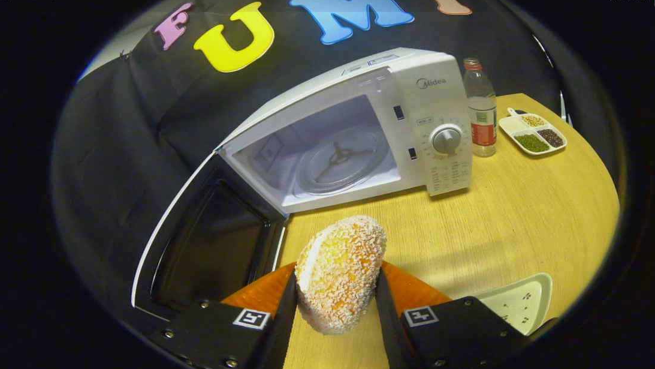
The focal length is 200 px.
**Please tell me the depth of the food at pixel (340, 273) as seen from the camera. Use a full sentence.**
The camera is separated from the food at pixel (340, 273) by 4.2 in.

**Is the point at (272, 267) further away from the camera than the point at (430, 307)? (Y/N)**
Y

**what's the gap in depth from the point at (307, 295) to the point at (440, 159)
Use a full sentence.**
Along the optical axis, the point at (440, 159) is offset behind the point at (307, 295) by 4.8 in.

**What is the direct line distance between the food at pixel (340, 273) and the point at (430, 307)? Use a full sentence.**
Between the food at pixel (340, 273) and the point at (430, 307), the distance is 2.4 in.

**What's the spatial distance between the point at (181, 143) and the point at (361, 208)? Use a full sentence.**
In the real scene, the point at (181, 143) and the point at (361, 208) are separated by 35.8 in, point to point.

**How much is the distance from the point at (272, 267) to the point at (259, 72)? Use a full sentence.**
The actual distance between the point at (272, 267) and the point at (259, 72) is close to 26.7 in.

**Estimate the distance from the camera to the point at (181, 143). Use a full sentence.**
In camera coordinates, the point at (181, 143) has a depth of 28.6 in.

